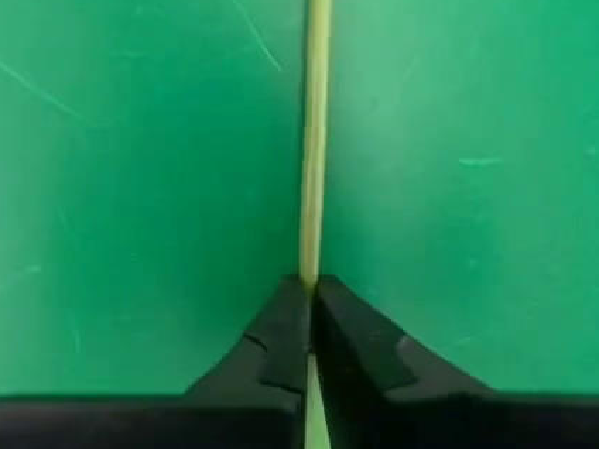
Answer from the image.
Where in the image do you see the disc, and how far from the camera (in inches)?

The camera can't see the disc from here.

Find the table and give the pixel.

(98, 181)

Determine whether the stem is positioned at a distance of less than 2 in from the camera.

Nope

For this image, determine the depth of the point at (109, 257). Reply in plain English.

Maybe 4.0 in.

